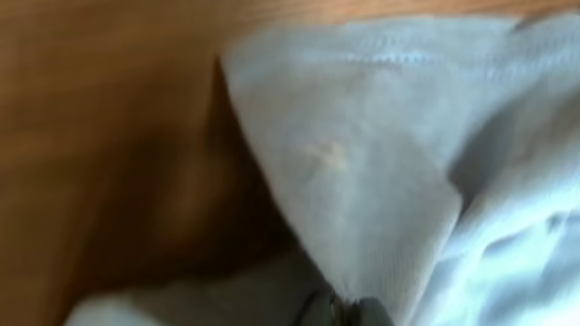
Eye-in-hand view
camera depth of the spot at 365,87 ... 7 inches.
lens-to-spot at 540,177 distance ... 7 inches.
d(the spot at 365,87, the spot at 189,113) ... 2 inches.
